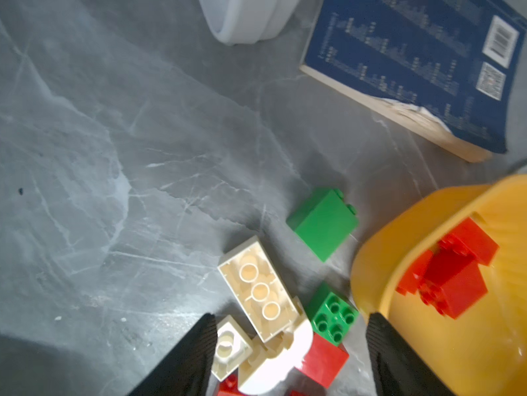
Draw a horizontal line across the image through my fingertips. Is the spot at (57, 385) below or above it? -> below
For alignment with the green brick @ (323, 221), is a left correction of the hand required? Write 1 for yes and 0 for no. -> 0
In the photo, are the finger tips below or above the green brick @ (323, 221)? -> below
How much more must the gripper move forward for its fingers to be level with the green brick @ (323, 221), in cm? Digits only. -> 7
